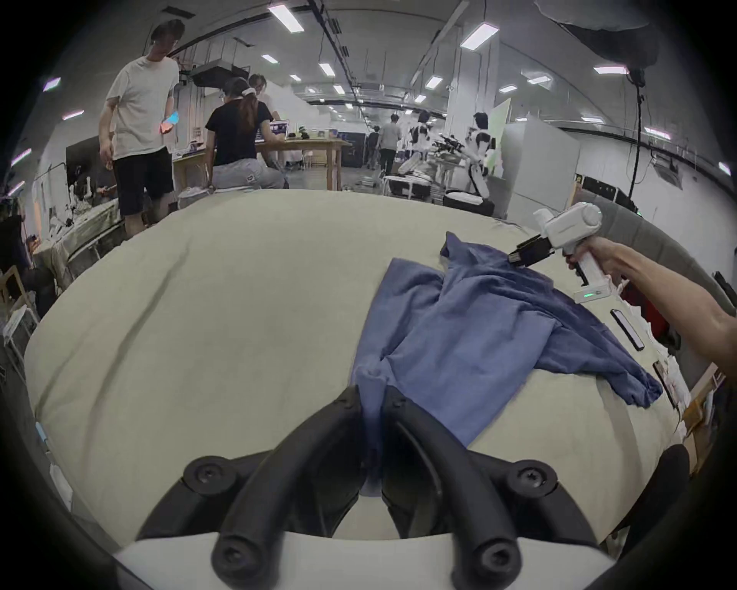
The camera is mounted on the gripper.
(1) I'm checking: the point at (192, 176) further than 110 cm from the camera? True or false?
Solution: true
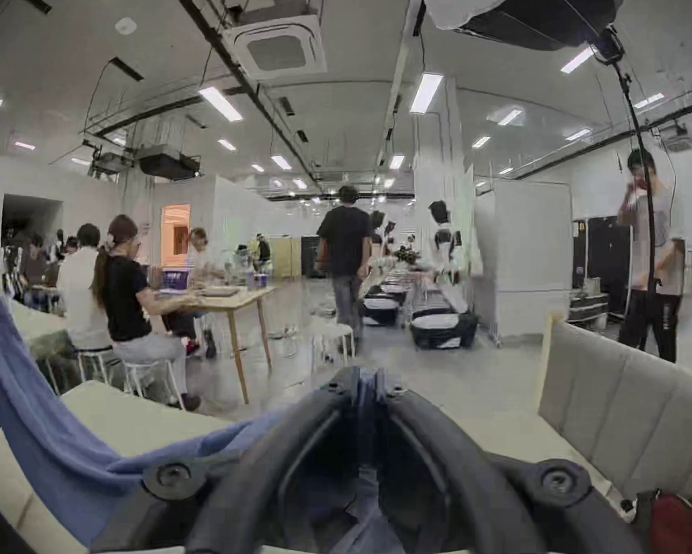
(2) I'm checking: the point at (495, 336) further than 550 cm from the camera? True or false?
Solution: false
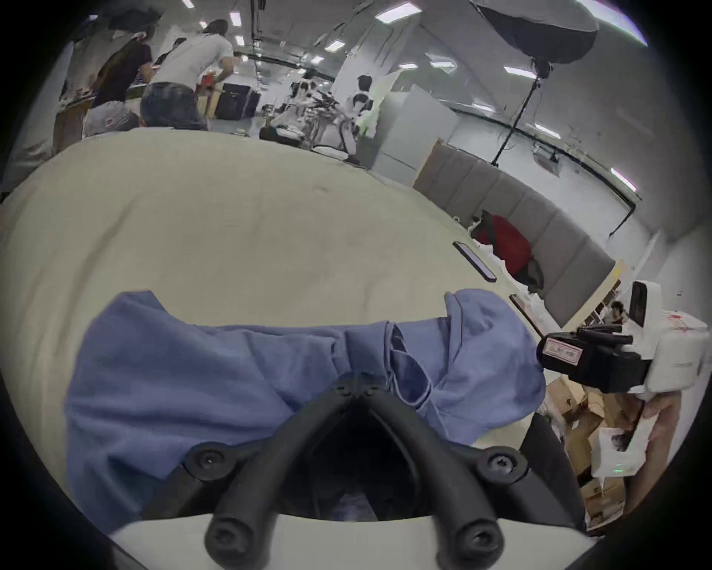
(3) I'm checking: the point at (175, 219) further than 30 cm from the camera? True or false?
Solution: false
